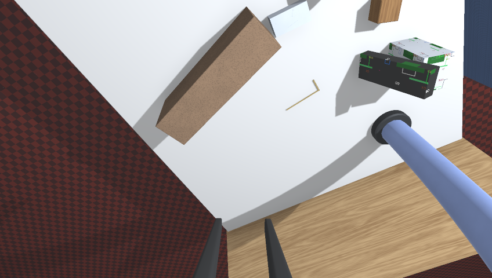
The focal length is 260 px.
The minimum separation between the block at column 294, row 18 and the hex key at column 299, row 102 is 4.9 inches.
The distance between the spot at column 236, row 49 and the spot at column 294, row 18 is 5.4 inches.
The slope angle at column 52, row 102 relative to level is 0°.
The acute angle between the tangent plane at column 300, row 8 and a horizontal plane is 0°.
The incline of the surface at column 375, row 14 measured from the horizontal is 90°.
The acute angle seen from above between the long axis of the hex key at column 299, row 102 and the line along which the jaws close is 35°.
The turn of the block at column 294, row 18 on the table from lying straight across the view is 24°.
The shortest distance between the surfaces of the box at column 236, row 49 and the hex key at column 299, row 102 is 5.5 inches.
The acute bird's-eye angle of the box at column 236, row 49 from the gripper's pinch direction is 46°.
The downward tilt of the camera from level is 55°.
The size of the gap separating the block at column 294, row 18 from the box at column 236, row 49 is 0.2 inches.
